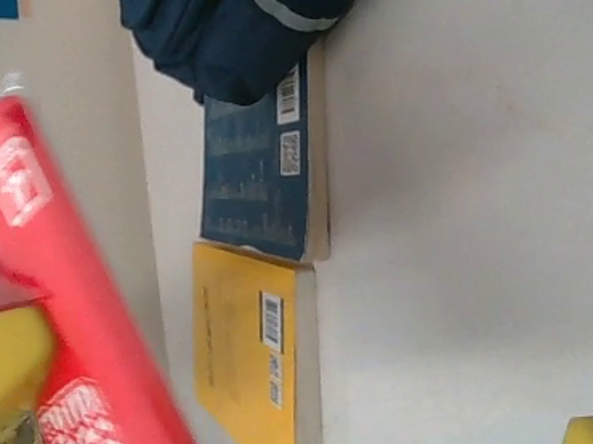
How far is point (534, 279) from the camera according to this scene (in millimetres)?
219

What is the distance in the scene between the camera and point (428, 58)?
26.1 centimetres

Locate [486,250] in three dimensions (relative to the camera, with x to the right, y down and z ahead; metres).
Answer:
(0.072, 0.011, 0.239)

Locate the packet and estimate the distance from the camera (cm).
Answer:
(88, 395), 17.3 cm

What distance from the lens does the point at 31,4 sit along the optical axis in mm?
822

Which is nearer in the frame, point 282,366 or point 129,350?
point 129,350

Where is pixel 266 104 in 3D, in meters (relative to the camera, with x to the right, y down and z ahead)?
(-0.018, -0.073, 0.393)

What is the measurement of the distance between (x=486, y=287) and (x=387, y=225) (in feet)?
0.23

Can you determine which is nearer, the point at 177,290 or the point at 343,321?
the point at 343,321

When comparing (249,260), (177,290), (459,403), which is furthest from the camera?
(177,290)

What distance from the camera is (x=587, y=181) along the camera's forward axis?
19.6 centimetres

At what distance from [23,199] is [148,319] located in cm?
64.0

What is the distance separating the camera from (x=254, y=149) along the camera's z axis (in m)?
0.41

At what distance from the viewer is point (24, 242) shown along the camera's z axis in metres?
0.18

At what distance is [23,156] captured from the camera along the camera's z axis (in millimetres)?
178

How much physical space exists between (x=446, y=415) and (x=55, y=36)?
2.471 ft

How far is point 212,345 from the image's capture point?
51.0 centimetres

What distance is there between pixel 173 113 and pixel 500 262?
0.46 meters
